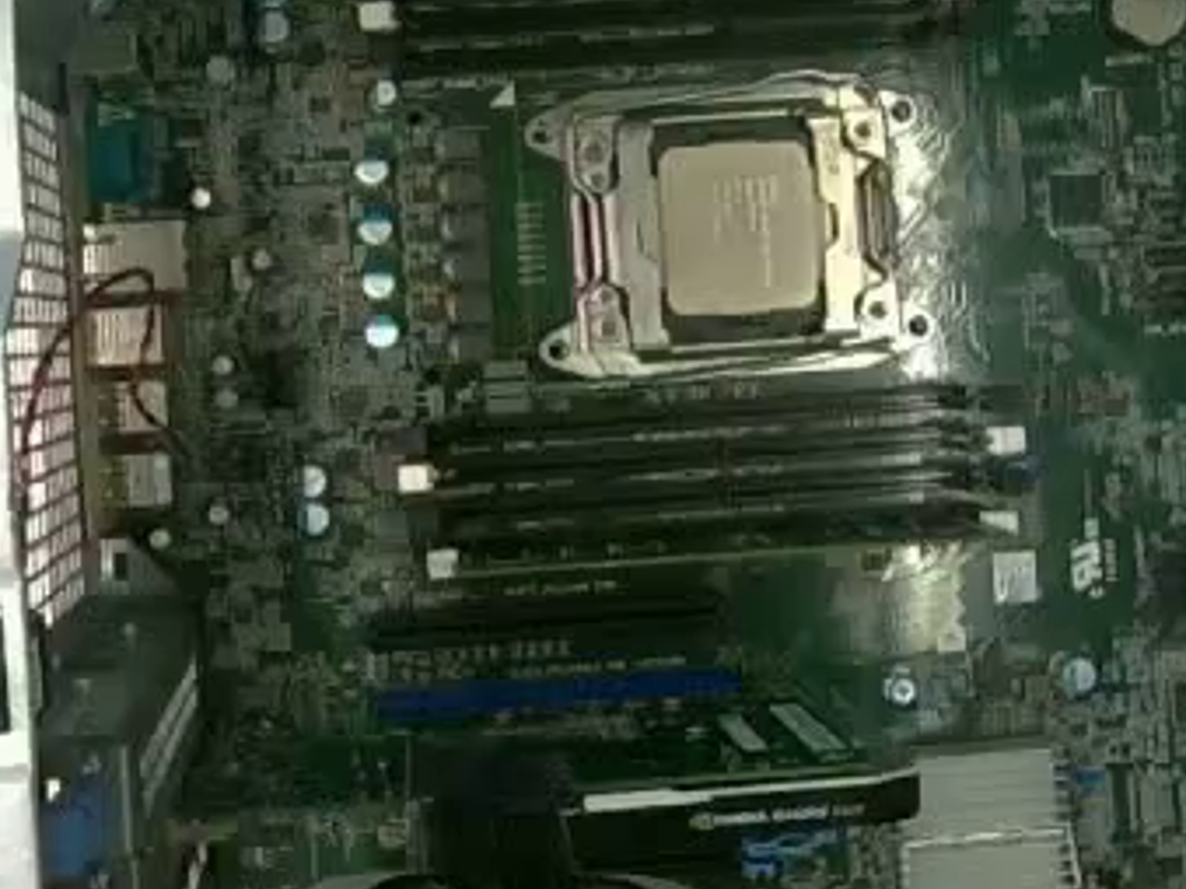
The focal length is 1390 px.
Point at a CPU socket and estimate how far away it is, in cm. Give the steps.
Pixel: (729, 208)
Edges: (571, 236), (892, 215)
Span in pixels = √((892 − 571)² + (236 − 215)²) = 322 px
True span ≈ 8.3 cm
Depth = focal length × true span ÷ span in pixels = 1390 × 8.3 ÷ 322 = 35.8 cm
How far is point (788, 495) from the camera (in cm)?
35.6
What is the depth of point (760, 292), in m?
0.35
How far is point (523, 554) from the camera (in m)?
0.35
